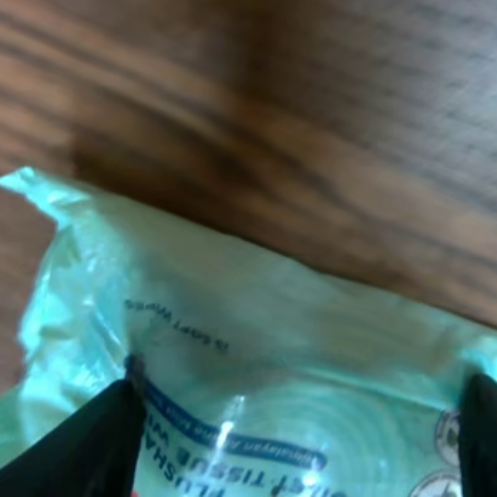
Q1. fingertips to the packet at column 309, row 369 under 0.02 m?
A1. Yes

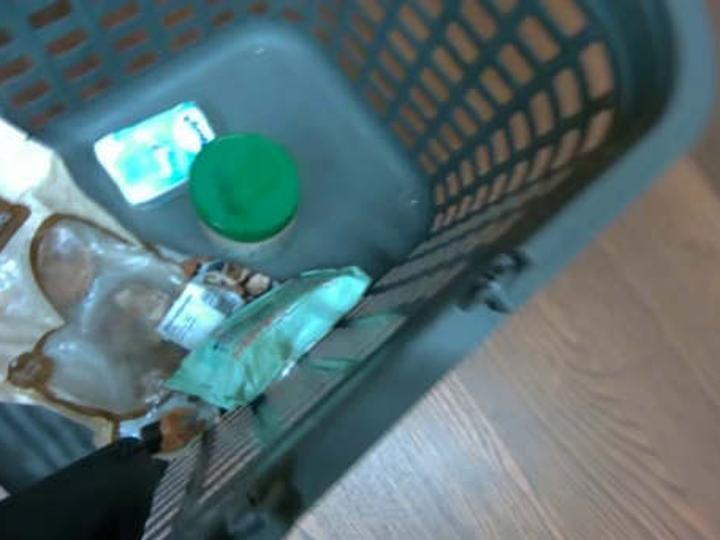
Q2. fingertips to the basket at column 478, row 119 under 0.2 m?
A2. No

